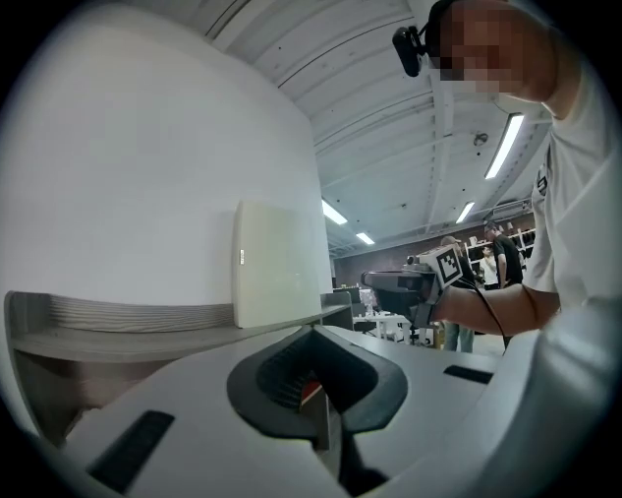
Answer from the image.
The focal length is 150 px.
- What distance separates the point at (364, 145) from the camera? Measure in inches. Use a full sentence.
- Relative to the camera, the point at (364, 145) sits at a depth of 70.3 in.
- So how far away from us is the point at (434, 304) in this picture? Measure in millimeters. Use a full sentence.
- The distance between the lens and the point at (434, 304) is 215 mm.
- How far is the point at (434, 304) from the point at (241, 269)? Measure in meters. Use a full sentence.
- The straight-line distance between the point at (434, 304) and the point at (241, 269) is 0.444 m.
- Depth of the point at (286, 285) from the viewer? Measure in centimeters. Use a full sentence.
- The estimated depth of the point at (286, 285) from the camera is 44.9 cm.
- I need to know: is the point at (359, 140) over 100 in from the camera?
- no
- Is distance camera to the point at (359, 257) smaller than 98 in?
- no
